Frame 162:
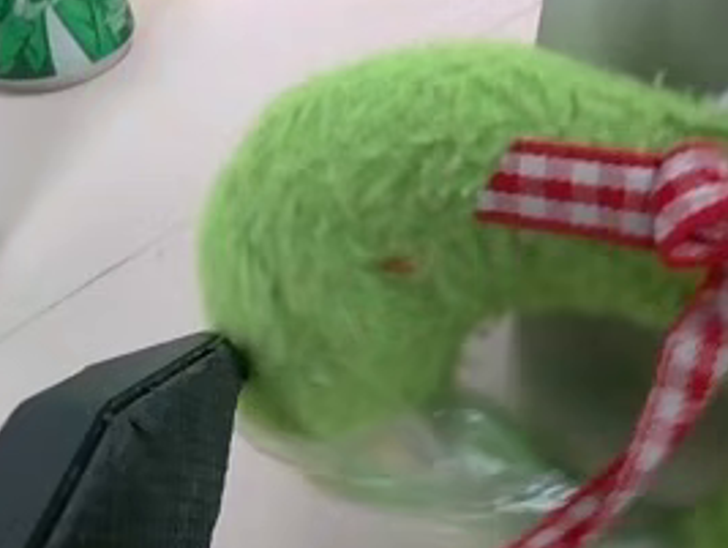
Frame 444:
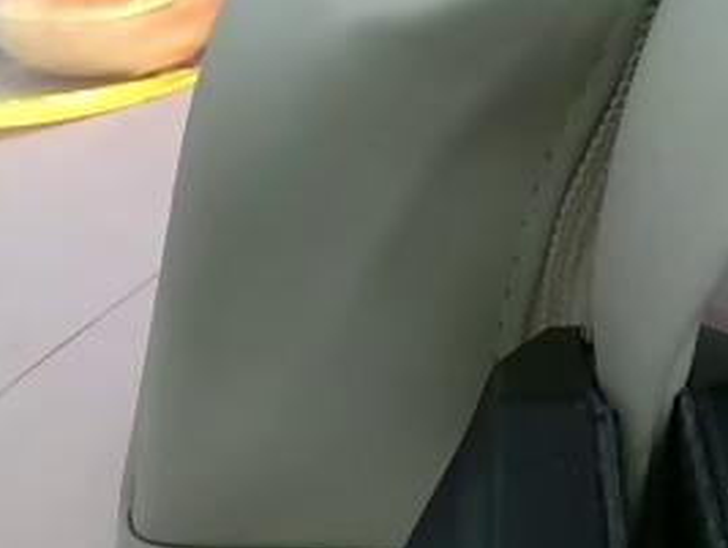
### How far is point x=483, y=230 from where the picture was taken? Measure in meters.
0.102

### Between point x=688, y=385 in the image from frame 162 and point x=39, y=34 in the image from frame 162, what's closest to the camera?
point x=688, y=385 in the image from frame 162

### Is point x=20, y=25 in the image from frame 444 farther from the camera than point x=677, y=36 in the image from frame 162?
Yep.

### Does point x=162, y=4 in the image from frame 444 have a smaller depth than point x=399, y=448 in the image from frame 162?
Nope.

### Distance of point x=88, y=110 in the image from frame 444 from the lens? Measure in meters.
0.414

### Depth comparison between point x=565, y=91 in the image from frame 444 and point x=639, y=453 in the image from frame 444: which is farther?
point x=565, y=91 in the image from frame 444

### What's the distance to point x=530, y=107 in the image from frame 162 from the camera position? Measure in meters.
0.085

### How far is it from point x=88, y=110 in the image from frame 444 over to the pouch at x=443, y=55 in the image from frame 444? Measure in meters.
0.340

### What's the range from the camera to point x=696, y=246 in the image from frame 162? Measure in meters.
0.075

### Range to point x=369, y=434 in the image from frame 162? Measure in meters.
0.106

